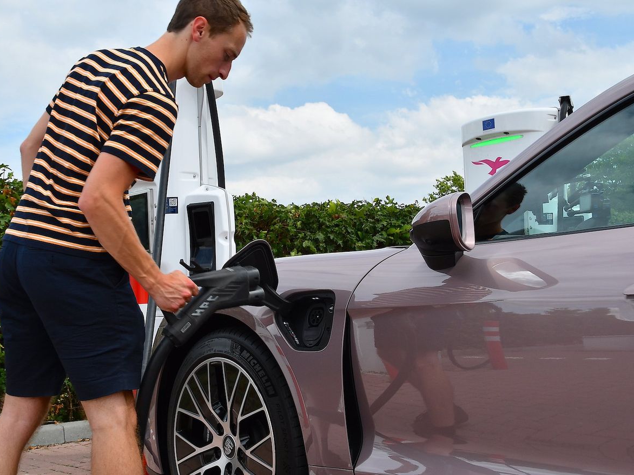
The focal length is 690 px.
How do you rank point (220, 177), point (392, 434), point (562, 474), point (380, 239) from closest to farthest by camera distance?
1. point (562, 474)
2. point (392, 434)
3. point (220, 177)
4. point (380, 239)

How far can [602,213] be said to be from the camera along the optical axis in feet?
6.86

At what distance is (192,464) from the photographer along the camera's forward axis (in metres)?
2.90

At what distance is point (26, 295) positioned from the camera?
2.24 m

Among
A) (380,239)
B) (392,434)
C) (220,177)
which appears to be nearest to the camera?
(392,434)

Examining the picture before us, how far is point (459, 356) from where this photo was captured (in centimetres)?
211

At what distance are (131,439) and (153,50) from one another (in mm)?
1291

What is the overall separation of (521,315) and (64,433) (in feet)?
14.9

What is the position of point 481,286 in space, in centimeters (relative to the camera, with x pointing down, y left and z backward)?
(15, -50, -212)

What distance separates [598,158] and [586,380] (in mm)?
691

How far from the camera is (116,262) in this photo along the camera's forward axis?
2218 millimetres

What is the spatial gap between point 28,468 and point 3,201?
82.0 inches

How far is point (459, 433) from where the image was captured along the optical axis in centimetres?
214

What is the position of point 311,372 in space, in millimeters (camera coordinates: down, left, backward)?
(486, 19, -2463)

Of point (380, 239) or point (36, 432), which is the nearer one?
point (36, 432)

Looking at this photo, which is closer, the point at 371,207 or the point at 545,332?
the point at 545,332

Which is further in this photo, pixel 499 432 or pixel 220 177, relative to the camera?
pixel 220 177

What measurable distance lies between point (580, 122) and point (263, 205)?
545 centimetres

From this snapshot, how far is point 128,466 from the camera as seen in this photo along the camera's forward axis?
6.98ft

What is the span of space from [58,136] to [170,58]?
1.51 ft

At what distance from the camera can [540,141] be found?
222 cm

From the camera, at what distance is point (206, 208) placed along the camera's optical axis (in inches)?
180

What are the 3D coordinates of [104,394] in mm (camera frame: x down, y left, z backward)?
(489, 661, -2128)
